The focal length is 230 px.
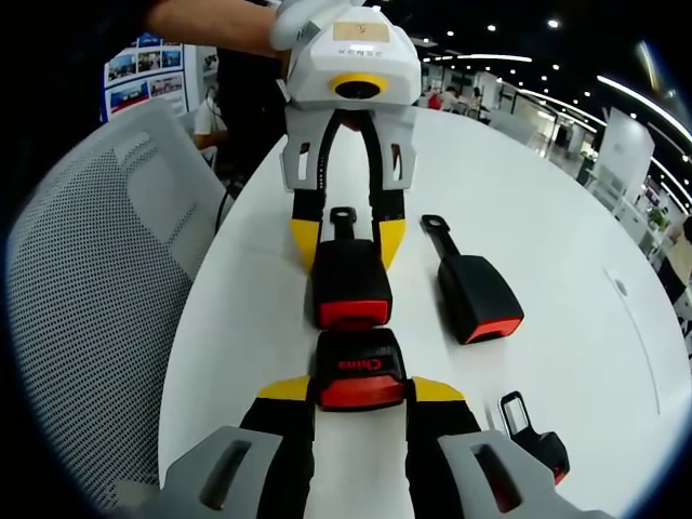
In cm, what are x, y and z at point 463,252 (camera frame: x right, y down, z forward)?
(11.4, -1.6, 22.1)

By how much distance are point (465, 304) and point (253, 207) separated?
0.879 ft

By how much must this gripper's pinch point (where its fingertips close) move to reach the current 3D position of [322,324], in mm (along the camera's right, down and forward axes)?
(-25, -23, 26)

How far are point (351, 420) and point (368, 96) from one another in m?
0.187

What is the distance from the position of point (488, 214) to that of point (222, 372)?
0.351 meters

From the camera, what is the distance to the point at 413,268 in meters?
0.203

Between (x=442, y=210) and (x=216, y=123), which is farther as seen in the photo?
(x=216, y=123)

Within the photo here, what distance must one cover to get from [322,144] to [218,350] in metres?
0.170

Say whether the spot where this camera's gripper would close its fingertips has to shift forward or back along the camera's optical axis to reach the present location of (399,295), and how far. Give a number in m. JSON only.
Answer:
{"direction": "forward", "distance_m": 0.057}

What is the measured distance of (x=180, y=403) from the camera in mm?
107

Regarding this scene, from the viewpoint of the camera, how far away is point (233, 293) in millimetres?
179

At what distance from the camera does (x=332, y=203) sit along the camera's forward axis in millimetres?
277

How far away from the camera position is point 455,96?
133.24 inches

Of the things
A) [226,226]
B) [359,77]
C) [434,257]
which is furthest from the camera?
[226,226]

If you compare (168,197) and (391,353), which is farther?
(168,197)

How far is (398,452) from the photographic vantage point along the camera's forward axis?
0.333ft

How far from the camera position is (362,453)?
10.2 cm

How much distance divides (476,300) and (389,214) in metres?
0.092

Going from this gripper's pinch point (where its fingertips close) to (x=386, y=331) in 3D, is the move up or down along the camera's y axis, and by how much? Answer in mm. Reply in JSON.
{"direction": "up", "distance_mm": 25}

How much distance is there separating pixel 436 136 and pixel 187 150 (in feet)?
2.085

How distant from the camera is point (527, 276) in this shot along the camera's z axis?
7.87 inches

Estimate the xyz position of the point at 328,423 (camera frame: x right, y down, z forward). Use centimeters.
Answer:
(-1.6, 9.4, 11.5)

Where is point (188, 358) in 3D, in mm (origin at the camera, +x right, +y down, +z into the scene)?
(-128, 70, 133)

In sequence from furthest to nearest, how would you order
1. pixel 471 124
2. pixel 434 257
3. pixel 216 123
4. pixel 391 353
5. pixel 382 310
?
pixel 216 123 → pixel 471 124 → pixel 434 257 → pixel 382 310 → pixel 391 353

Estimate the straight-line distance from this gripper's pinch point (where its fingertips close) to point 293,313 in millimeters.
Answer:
72

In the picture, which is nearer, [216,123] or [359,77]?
[359,77]

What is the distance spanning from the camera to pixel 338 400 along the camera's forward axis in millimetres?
102
